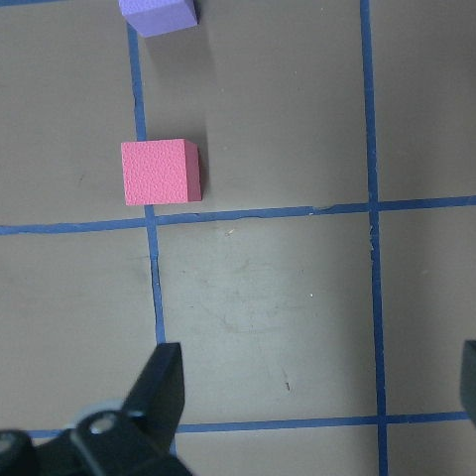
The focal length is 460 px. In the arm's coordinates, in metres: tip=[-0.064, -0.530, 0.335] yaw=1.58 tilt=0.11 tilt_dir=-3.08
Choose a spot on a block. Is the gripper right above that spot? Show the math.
Block: at (160, 169)
Spot straight below the gripper: (308, 241)
Offset right in the image ~ -0.138 m
Offset up in the image ~ 0.076 m
Image right, in the arm's axes = (cos(yaw), sin(yaw)) = (cos(1.58), sin(1.58)) = (-0.009, 1.000)
Image up, in the arm's axes = (-sin(yaw), cos(yaw)) = (-1.000, -0.009)
Move = offset right * image right + offset up * image up = -0.138 * (-0.009, 1.000) + 0.076 * (-1.000, -0.009) = (-0.075, -0.139) m
Target = tip + move = (-0.064, -0.530) + (-0.075, -0.139) = (-0.139, -0.669) m
Length of the move = sqrt((-0.075)**2 + (-0.139)**2) = 0.158 m
Lined up (within 0.02 m)? 0.158 >= 0.02, so no
